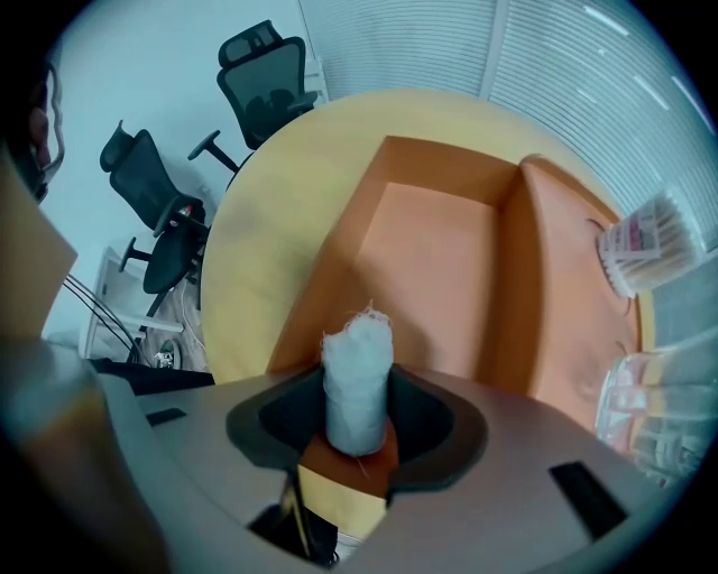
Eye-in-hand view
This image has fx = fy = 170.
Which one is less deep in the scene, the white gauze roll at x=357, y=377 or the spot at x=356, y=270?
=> The white gauze roll at x=357, y=377.
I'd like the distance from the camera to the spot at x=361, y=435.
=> About 7.3 centimeters.
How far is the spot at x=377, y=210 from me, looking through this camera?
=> About 16.0 centimeters.
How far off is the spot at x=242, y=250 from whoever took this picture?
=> About 16.8 centimeters.
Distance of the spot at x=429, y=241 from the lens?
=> About 14.1 centimeters.
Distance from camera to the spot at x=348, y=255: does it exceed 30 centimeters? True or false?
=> False.
